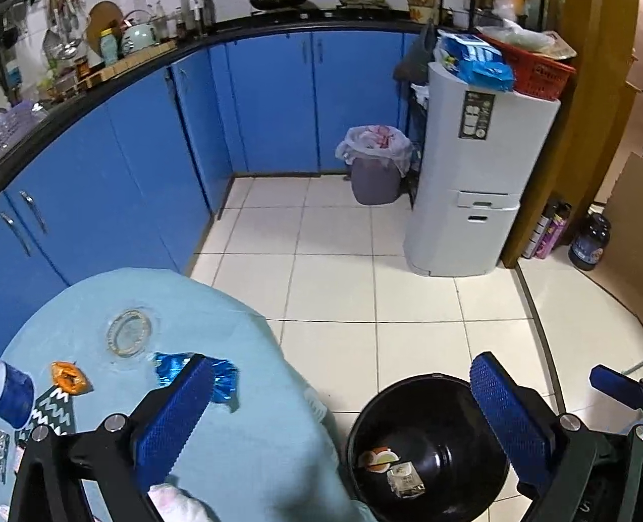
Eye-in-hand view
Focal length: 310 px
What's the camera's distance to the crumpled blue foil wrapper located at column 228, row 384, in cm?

24.2cm.

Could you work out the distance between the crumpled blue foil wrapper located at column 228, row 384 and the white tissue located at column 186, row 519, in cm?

12.4cm.

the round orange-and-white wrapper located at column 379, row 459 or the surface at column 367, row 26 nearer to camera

The round orange-and-white wrapper located at column 379, row 459.

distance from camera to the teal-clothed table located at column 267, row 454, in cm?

21.0cm.

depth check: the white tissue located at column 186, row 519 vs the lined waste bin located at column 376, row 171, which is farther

The lined waste bin.

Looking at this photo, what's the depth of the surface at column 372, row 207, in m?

1.375m.

